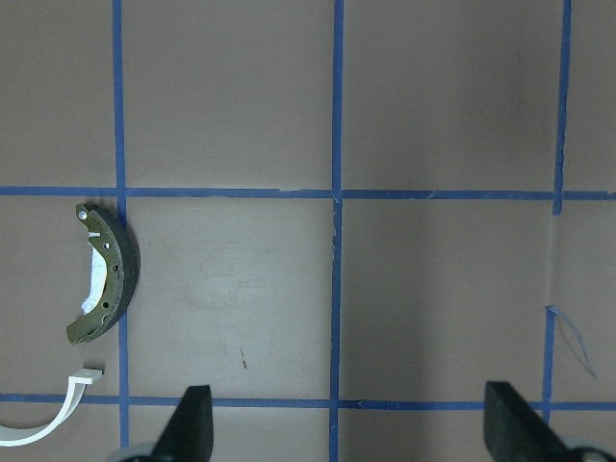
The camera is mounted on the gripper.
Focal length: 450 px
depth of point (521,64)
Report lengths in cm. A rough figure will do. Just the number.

48

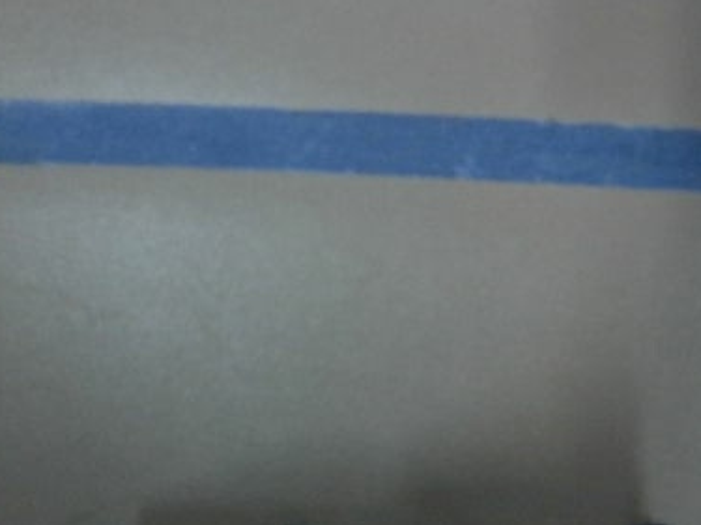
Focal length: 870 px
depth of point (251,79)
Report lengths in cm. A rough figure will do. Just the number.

14

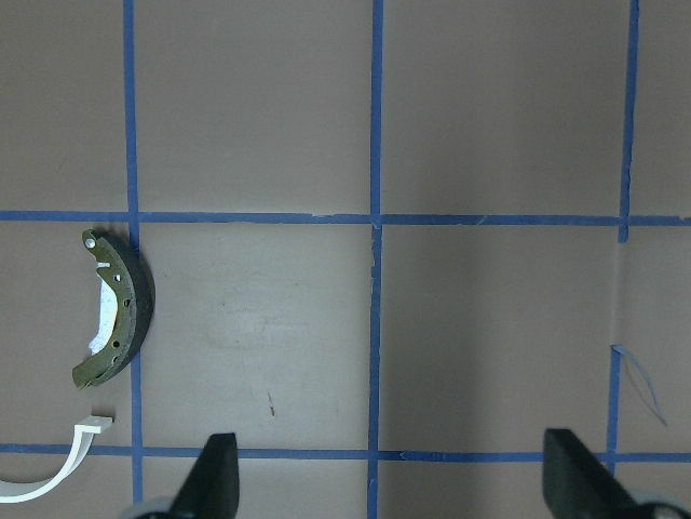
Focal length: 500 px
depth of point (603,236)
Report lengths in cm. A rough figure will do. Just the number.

49

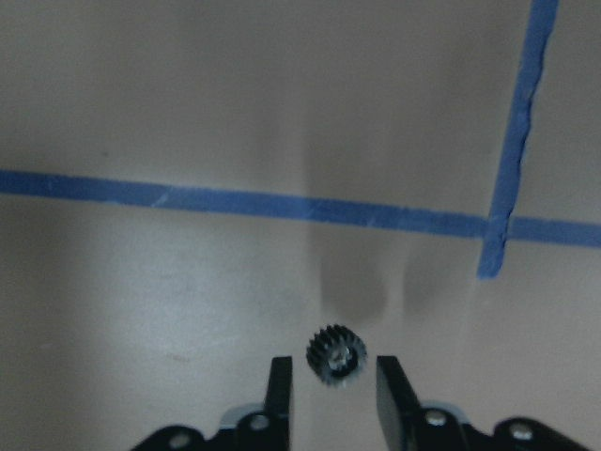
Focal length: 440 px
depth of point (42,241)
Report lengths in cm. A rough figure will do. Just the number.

19

